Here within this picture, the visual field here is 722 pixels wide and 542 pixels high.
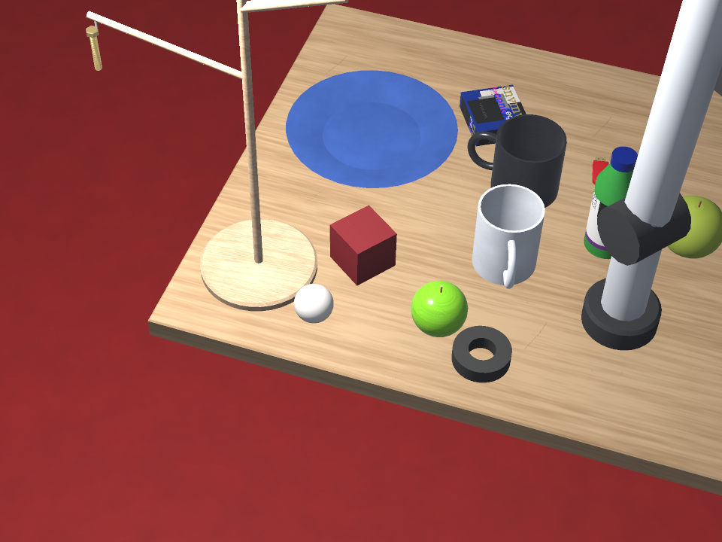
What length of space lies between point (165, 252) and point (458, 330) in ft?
4.01

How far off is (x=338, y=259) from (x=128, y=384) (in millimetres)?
938

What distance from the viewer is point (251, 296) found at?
1594mm

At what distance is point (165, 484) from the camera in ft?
7.61

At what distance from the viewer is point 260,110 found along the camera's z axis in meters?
2.95

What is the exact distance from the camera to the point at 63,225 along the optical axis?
271.3cm

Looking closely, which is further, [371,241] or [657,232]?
[371,241]

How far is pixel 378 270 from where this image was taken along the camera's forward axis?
163.2 cm

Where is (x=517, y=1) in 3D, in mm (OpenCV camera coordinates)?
(372, -640, 3209)

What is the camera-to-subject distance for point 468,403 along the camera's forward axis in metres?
1.51

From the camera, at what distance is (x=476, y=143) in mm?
1782

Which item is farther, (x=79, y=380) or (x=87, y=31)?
(x=79, y=380)

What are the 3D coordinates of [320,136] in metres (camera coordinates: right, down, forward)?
(-0.054, -0.178, 1.788)

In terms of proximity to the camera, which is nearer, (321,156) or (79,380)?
(321,156)

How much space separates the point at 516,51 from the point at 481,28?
125.4cm

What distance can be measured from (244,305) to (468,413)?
0.965 ft

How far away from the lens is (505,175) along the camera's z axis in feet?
5.51

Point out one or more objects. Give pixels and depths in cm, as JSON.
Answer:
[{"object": "mug", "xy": [526, 145], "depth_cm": 173.9}, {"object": "box", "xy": [489, 109], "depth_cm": 179.5}]
